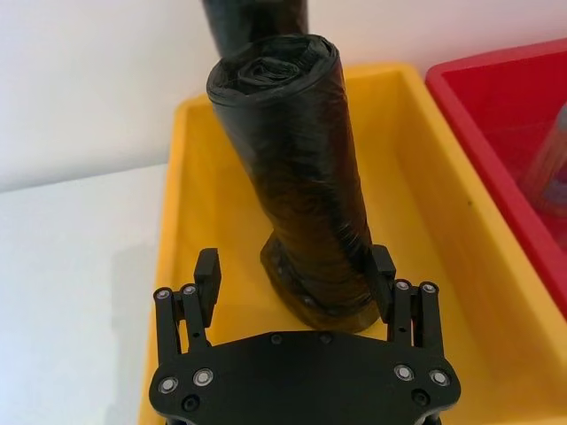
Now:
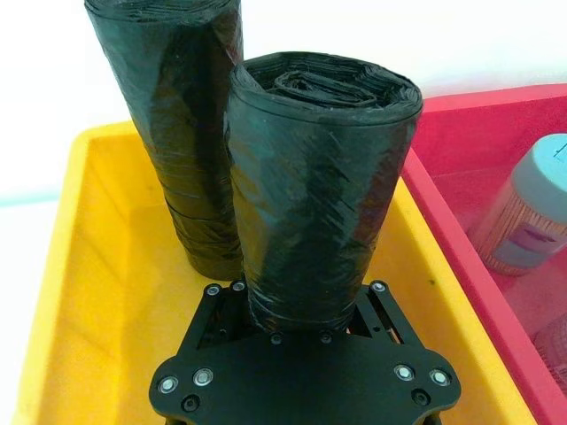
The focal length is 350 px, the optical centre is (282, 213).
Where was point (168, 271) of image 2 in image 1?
[248, 215]
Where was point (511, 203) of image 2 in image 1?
[556, 143]
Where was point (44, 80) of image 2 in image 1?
[155, 63]
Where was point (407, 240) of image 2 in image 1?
[449, 173]
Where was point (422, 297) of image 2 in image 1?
[462, 220]
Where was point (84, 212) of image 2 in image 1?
[187, 162]
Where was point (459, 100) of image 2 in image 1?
[508, 54]
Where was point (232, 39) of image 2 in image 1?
[301, 9]
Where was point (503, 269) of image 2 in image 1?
[553, 211]
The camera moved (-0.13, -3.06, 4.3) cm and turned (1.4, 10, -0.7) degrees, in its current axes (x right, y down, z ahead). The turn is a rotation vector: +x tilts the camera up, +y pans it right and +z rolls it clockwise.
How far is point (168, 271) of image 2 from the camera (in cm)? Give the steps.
Match in image 1: (248, 215)
Lens distortion: small
Corrected for the turn = (248, 215) rotated by (-1.4, -10, 0.7) degrees = (185, 223)
Disparity in y = 223 - 271 = -48 px
Pixels from centre = 223 - 213 = 10 px
Depth = (focal length * move down - pixels from centre * move ahead) / disparity = (350 * (-3.06) - 10 * 4.3) / (-48) = (-1071 - 43) / (-48) = -1114 / (-48) = 23.2 cm
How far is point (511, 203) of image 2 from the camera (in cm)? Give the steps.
Match in image 1: (556, 143)
Lens distortion: small
Corrected for the turn = (556, 143) rotated by (-1.4, -10, 0.7) degrees = (468, 162)
Disparity in x = 468 - 511 = -43 px
Pixels from centre = 468 - 282 = 186 px
Depth = (focal length * move right - pixels from centre * move ahead) / disparity = (350 * (-0.13) - 186 * 4.3) / (-43) = (-45.5 - 799.8) / (-43) = -845.3 / (-43) = 19.7 cm
